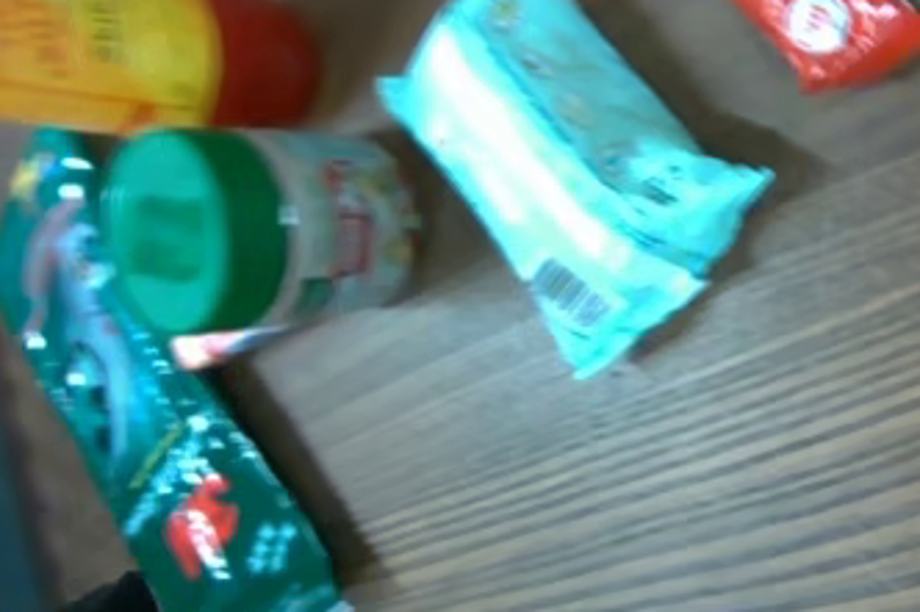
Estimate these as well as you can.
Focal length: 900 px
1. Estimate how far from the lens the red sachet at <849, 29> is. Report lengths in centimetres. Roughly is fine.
22 centimetres
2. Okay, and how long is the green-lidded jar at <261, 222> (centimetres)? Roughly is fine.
10 centimetres
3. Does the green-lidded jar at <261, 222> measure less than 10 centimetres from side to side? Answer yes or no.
yes
